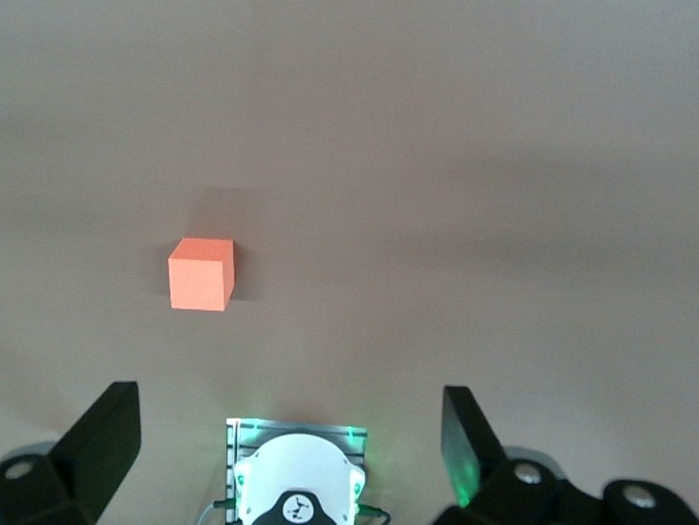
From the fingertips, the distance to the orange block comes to 0.427 m.
